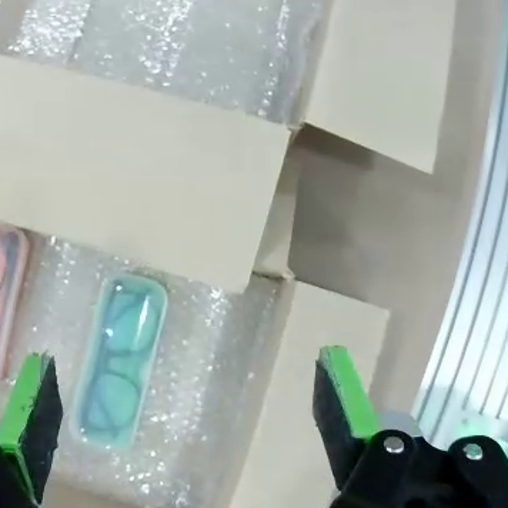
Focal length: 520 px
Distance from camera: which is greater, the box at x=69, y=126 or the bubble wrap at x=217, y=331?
bubble wrap
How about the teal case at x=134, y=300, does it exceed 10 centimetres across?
No
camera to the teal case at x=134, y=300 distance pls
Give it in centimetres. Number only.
44.0
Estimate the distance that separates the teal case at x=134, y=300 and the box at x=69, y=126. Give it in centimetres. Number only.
15.6
